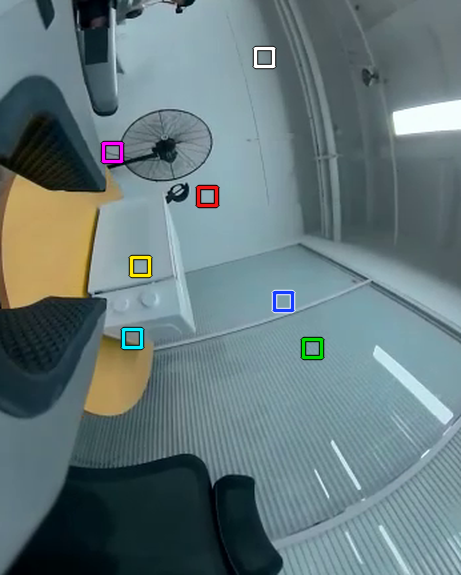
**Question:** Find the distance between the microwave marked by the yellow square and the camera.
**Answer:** 0.50 metres

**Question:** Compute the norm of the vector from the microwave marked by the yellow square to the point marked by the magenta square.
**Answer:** 2.06 metres

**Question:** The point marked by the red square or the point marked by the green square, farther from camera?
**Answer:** the point marked by the red square

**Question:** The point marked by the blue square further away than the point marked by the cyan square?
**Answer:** yep

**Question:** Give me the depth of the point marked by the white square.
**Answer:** 1.51 metres

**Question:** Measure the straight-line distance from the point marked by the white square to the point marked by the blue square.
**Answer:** 2.90 metres

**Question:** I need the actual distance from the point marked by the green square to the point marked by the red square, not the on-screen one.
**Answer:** 1.85 metres

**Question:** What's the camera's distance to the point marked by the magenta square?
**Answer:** 1.63 metres

